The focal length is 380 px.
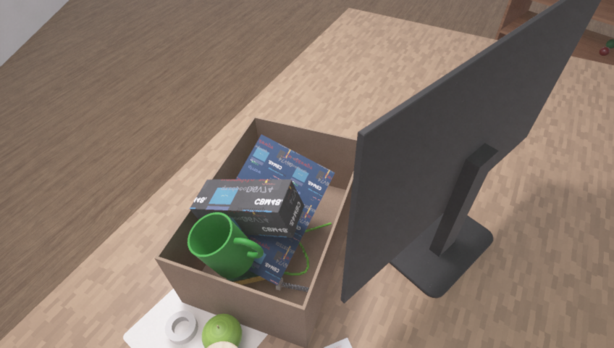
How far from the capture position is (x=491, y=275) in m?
0.768

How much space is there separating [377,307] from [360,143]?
0.483 meters

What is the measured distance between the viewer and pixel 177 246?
0.671 meters

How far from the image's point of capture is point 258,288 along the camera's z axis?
0.757 m

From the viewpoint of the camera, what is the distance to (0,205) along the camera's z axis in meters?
2.001

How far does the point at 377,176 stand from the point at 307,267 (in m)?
0.424

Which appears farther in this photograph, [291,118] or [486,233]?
[291,118]

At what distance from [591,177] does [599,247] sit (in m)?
0.211

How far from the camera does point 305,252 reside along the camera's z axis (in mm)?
804

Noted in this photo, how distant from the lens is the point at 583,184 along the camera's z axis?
0.923 metres

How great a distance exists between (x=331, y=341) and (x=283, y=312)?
15.2 cm

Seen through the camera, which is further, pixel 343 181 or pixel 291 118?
pixel 291 118

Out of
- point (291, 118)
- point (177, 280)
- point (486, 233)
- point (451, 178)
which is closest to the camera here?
point (451, 178)

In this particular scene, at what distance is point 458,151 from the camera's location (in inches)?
21.89

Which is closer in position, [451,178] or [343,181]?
[451,178]

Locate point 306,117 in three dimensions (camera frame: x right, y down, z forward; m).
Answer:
(-0.001, -0.164, 1.114)

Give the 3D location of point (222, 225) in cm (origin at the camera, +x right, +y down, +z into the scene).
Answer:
(-14.5, 8.9, 65.4)

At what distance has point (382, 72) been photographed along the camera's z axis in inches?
49.79

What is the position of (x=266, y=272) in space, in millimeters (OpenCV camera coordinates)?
(-74, 178, 691)

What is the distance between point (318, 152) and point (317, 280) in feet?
1.105

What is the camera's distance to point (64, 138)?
2.343 m

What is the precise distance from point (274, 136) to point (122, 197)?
1.471m

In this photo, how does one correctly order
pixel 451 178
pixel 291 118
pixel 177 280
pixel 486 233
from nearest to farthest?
pixel 451 178 < pixel 177 280 < pixel 486 233 < pixel 291 118
